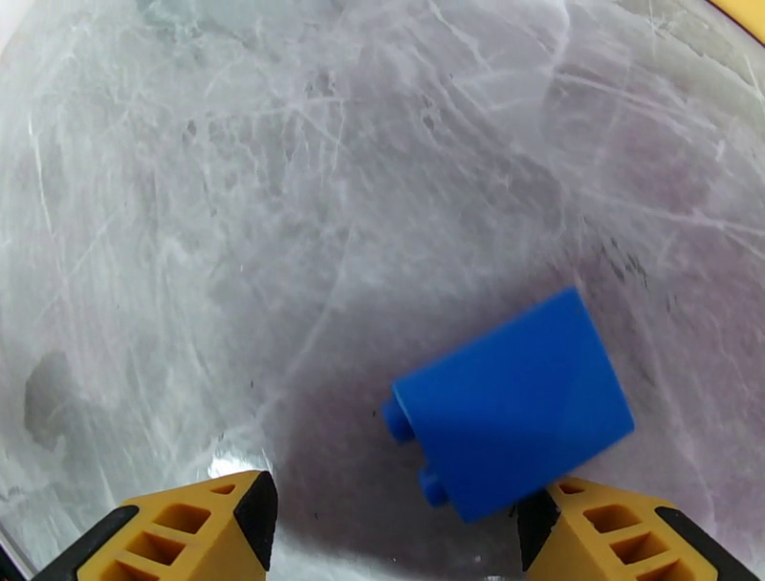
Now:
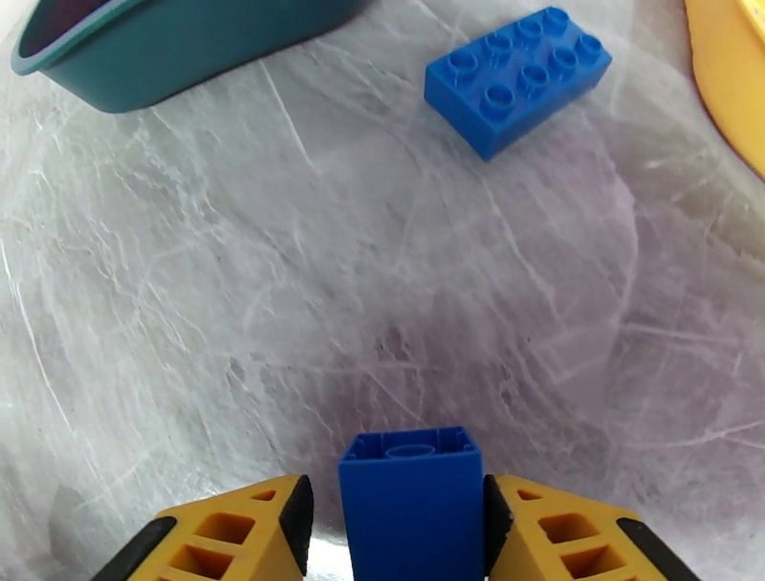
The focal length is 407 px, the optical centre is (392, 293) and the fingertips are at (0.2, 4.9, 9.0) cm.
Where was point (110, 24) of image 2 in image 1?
out of view
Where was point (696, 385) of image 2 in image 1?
[667, 153]
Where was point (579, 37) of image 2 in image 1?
out of view
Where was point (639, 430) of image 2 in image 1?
[598, 179]
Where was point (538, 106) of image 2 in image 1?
out of view
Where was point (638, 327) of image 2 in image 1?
[577, 79]
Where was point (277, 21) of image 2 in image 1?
out of view
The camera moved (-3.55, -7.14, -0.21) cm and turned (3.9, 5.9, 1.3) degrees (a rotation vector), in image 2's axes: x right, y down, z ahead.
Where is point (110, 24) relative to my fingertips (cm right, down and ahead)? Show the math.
Same point in image 1: out of view, so can't triangulate
Depth by eye ≈ 7.2 cm
Right of the camera ≈ -8.3 cm
Down from the camera ≈ -7.9 cm
From the fingertips = (right, down, depth) − fingertips = (-8.3, -7.9, 7.2) − (0.2, 4.9, 9.0) = (-8.5, -12.8, -1.8) cm
Between the fingers? no
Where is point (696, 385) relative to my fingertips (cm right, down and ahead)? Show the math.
Same point in image 1: (667, 153)
Lens distortion: too large to triangulate
Depth by eye ≈ 10.9 cm
Right of the camera ≈ 10.9 cm
Down from the camera ≈ 3.3 cm
From the fingertips = (right, down, depth) − fingertips = (10.9, 3.3, 10.9) − (0.2, 4.9, 9.0) = (10.7, -1.6, 1.9) cm
Between the fingers? no
